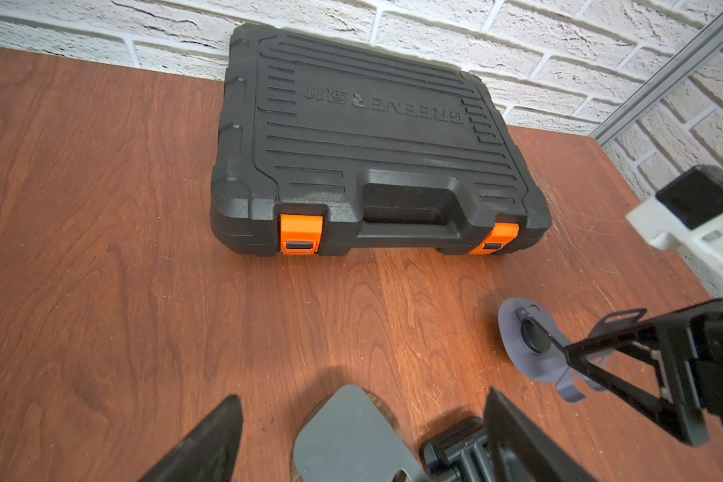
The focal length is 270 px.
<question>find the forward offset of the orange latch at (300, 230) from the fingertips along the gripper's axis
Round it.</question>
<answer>Close to 16 cm.</answer>
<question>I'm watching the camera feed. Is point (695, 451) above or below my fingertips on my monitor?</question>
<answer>In the shot, point (695, 451) is below the fingertips.</answer>
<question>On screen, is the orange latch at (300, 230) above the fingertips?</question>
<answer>Yes.</answer>
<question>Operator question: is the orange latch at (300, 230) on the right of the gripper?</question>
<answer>no</answer>
